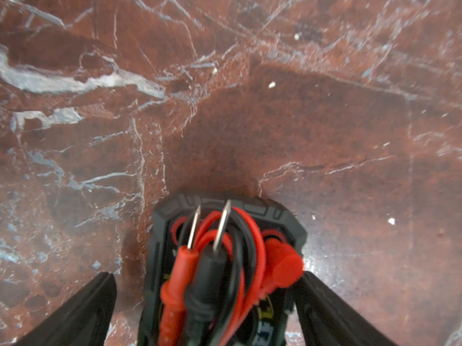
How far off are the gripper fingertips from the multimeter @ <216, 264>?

0.049 metres

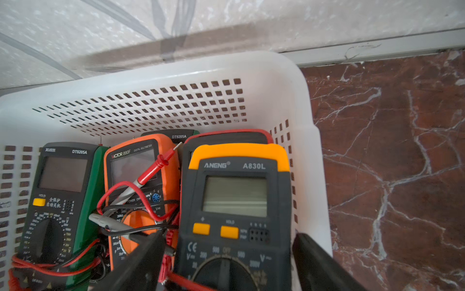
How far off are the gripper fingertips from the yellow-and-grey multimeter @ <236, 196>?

0.024 metres

